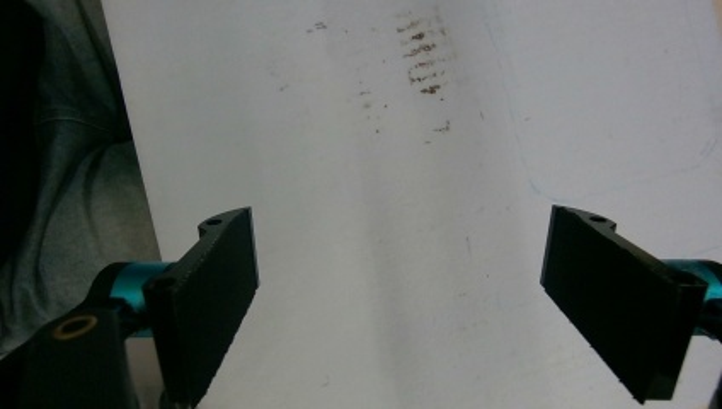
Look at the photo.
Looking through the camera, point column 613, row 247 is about 7.8 centimetres away.
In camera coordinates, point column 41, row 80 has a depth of 37.9 centimetres.
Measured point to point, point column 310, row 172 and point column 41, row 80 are 31.7 centimetres apart.
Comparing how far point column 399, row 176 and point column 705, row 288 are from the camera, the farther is point column 399, row 176.
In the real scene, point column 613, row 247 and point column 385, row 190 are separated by 22.6 centimetres, point to point.
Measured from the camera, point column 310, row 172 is 29.7 centimetres away.
